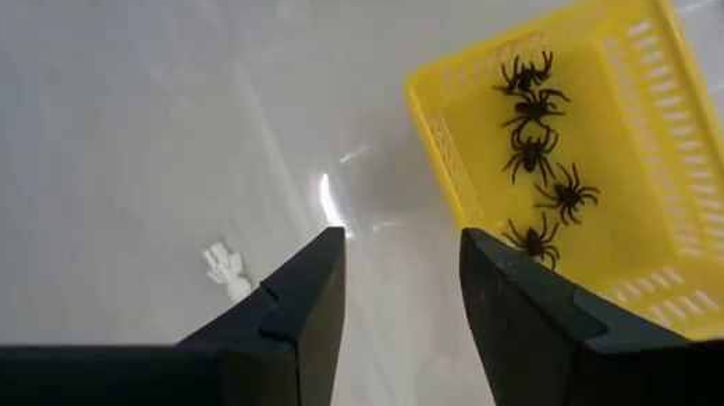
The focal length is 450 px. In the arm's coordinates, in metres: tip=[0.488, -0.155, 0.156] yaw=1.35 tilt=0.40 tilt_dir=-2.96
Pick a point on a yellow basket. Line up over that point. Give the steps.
Yellow basket: at (707, 207)
Going straight down, the gripper lands at: (432, 211)
Offset right in the picture ≈ 0.125 m
Offset up in the picture ≈ 0.004 m
Picture right, in the arm's axes = (cos(yaw), sin(yaw)) = (cos(1.35), sin(1.35)) = (0.219, 0.976)
Picture up, in the arm's axes = (-sin(yaw), cos(yaw)) = (-0.976, 0.219)
Move = offset right × picture right + offset up × picture up = 0.125 × (0.219, 0.976) + 0.004 × (-0.976, 0.219) = (0.023, 0.123) m
Target = tip + move = (0.488, -0.155) + (0.023, 0.123) = (0.511, -0.032) m
Length of the move = √(0.023² + 0.123²) = 0.125 m
Lined up to begin with (within 0.02 m)? 0.125 ≥ 0.02, so no
